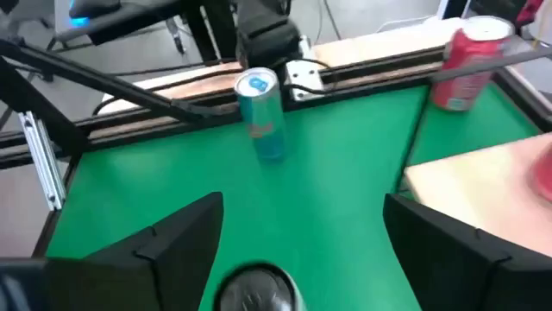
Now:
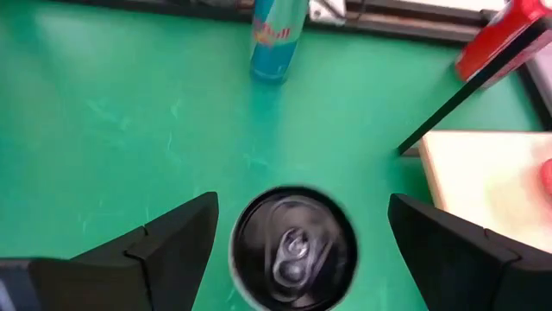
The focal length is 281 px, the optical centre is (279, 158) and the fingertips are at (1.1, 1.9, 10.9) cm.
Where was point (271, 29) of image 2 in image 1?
[258, 128]
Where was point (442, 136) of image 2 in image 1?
[422, 169]
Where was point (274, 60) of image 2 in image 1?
[269, 145]
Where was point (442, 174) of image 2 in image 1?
[429, 202]
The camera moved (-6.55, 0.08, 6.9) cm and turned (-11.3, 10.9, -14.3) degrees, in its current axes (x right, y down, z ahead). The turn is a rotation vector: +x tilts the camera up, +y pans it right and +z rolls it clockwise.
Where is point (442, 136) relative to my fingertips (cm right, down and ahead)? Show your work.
Same point in image 1: (422, 169)
Lens distortion: small
Corrected for the turn = (422, 169) rotated by (11.3, -10.9, 14.3) degrees = (361, 141)
Disparity in x = 361 - 442 = -81 px
Pixels from centre = 361 - 279 = 82 px
Depth = (focal length * move right - pixels from centre * move ahead) / disparity = (281 * (-6.55) - 82 * 6.9) / (-81) = (-1840.55 - 565.8) / (-81) = -2406.35 / (-81) = 29.7 cm
Right of the camera = (x - centre x) * depth / focal length = (442 - 279) * 29.7 / 281 = 17.2 cm
Down from the camera = (y - centre y) * depth / focal length = (136 - 158) * 29.7 / 281 = -2.3 cm
From the fingertips = (right, down, depth) - fingertips = (17.2, -2.3, 29.7) - (1.1, 1.9, 10.9) = (16.1, -4.2, 18.8) cm
Between the fingers? no
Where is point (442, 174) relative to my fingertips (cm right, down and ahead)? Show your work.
Same point in image 1: (429, 202)
Lens distortion: small
Corrected for the turn = (429, 202) rotated by (11.3, -10.9, 14.3) degrees = (357, 171)
Disparity in x = 357 - 442 = -85 px
Pixels from centre = 357 - 279 = 78 px
Depth = (focal length * move right - pixels from centre * move ahead) / disparity = (281 * (-6.55) - 78 * 6.9) / (-85) = (-1840.55 - 538.2) / (-85) = -2378.75 / (-85) = 28.0 cm
Right of the camera ≈ 16.4 cm
Down from the camera ≈ 1.6 cm
From the fingertips = (right, down, depth) - fingertips = (16.4, 1.6, 28.0) - (1.1, 1.9, 10.9) = (15.3, -0.3, 17.1) cm
Between the fingers? no
